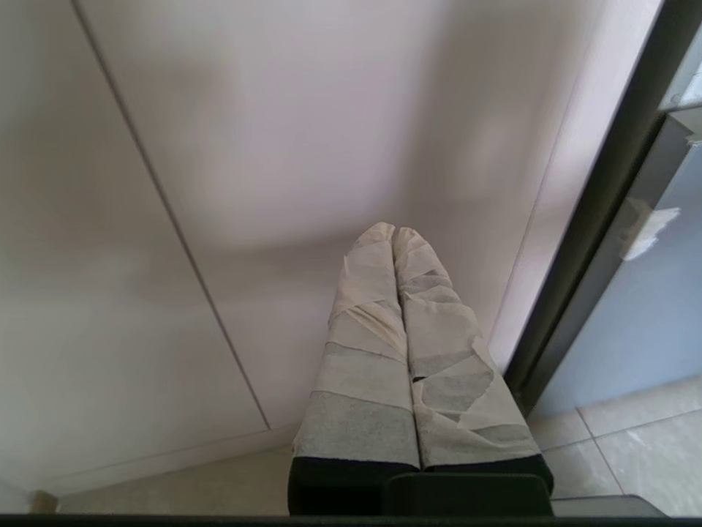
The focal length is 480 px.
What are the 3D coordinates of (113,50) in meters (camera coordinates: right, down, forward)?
(-0.191, -0.172, 0.387)

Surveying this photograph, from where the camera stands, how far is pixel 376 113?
49.2 cm

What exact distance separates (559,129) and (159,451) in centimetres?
93.6

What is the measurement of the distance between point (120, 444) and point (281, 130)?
755 mm

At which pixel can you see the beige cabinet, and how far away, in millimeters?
(211,183), 507 millimeters

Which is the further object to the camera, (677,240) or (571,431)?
(571,431)

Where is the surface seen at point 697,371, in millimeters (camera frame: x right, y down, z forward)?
(822, 256, 1133)

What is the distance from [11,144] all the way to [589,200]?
710 millimetres

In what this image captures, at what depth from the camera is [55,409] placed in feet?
2.530

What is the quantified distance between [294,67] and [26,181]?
276mm

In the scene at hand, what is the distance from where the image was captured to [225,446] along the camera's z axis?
3.404 feet

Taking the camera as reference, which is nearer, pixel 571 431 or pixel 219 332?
pixel 219 332

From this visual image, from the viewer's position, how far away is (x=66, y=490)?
3.372 ft

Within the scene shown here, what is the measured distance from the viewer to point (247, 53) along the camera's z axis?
0.415 meters

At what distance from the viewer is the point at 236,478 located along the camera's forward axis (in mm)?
1075

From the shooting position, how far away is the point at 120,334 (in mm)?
663

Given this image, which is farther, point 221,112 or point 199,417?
point 199,417

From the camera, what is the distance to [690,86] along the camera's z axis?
54.3 centimetres
